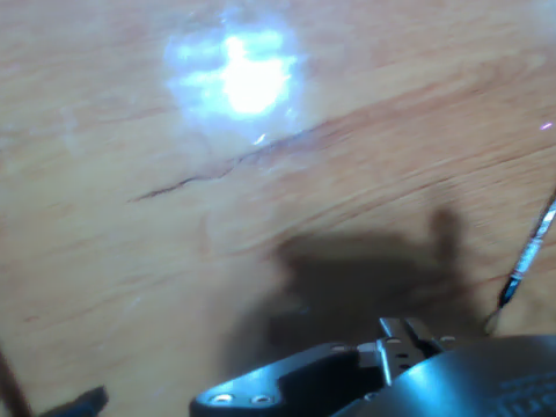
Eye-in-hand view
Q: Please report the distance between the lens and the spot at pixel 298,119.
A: around 41 cm
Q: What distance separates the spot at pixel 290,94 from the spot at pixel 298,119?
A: around 2 cm
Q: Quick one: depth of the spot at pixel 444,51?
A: around 41 cm
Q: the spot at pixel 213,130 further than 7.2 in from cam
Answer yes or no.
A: yes
